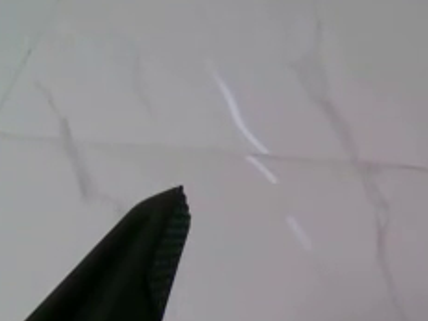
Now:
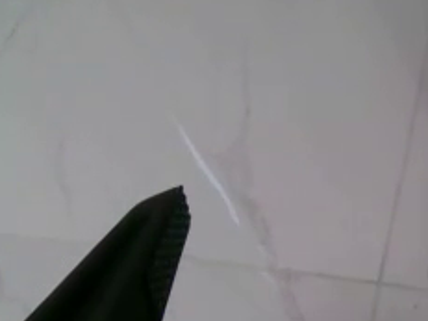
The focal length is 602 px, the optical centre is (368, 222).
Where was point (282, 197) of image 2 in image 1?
[359, 99]
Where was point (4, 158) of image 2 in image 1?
[83, 73]
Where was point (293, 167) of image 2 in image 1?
[368, 72]
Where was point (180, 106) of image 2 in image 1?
[252, 21]
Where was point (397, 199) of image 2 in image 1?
out of view
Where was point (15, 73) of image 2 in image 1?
out of view
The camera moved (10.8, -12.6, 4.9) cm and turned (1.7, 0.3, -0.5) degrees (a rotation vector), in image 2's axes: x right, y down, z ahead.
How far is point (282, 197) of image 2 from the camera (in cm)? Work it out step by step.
Match in image 1: (359, 99)
Lens distortion: small
Without the rotation = (359, 99) rotated by (-1.7, -0.3, 0.5) degrees = (357, 117)
Shift in y = 117 - 197 = -80 px
Pixels from centre = 117 - 222 = -105 px
Depth = (focal length * move down - pixels from centre * move ahead) / shift = (602 * (-12.6) - (-105) * 4.9) / (-80) = (-7585.2 - (-514.5)) / (-80) = -7070.7 / (-80) = 88.4 cm
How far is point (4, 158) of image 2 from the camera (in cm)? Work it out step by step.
Match in image 1: (83, 73)
Lens distortion: too large to triangulate
Depth: about 98.3 cm
